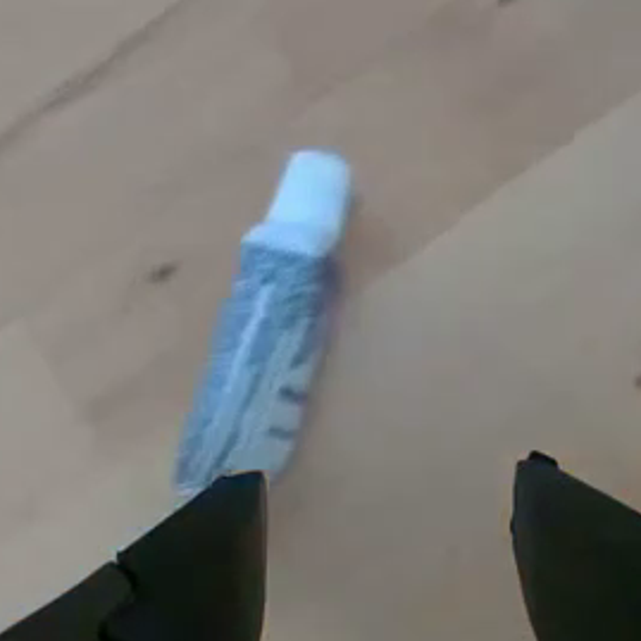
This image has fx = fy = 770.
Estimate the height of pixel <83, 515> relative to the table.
Pixel <83, 515> is 0 millimeters above the table.

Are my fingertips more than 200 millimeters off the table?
No.

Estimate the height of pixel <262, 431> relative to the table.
Measured up from the table, pixel <262, 431> is at 18 millimeters.

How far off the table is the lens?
The camera is 183 millimeters above the table.

